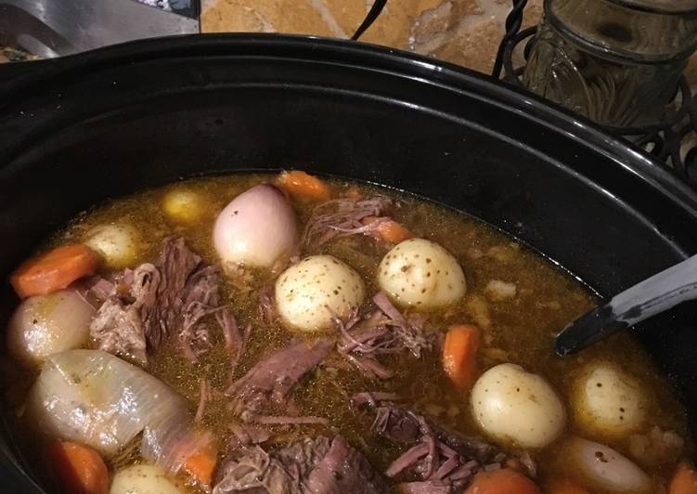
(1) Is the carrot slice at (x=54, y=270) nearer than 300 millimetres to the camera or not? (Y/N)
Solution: N
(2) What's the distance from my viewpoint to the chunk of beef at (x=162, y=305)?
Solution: 545 millimetres
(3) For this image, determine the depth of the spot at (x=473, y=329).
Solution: 557 millimetres
